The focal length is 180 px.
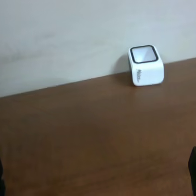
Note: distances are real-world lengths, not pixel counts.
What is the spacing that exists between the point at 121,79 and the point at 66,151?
13.08 inches

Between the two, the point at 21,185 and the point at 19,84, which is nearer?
the point at 21,185

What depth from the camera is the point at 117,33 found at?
57.9 centimetres

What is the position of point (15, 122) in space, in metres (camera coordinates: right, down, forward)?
(-0.213, 0.064, 0.449)

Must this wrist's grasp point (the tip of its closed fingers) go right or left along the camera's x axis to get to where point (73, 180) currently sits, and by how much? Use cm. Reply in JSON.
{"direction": "left", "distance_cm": 3.5}

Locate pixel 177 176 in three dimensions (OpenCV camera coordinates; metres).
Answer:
(0.118, 0.117, 0.265)

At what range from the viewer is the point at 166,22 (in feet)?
1.926

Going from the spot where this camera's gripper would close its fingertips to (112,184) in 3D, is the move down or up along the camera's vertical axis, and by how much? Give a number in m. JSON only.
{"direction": "down", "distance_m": 0.097}

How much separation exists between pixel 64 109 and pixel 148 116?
21.8cm

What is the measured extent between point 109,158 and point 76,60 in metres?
0.381

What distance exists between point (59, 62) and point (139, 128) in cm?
36.2

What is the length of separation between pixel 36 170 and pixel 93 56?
0.410 m

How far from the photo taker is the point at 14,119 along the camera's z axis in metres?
0.467

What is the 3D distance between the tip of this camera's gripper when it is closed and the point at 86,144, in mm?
259

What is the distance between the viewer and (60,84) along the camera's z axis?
623 mm

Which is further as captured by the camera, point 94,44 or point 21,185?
point 94,44

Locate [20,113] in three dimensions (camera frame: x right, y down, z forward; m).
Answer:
(-0.217, 0.043, 0.485)

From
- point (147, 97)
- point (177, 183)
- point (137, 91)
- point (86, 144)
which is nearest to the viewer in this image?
point (177, 183)

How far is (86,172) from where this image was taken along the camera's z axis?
292mm

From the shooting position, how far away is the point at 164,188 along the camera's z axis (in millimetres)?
252

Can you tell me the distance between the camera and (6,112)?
1.650ft

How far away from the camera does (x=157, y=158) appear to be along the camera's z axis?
29.8cm

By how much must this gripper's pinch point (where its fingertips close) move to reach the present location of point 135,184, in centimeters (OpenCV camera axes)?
(6.0, 9.4, 16.8)

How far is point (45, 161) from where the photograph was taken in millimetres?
322

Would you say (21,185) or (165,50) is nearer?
(21,185)

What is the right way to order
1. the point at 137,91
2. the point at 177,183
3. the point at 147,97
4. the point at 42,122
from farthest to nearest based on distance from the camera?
the point at 137,91 → the point at 147,97 → the point at 42,122 → the point at 177,183

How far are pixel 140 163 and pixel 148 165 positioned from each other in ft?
0.042
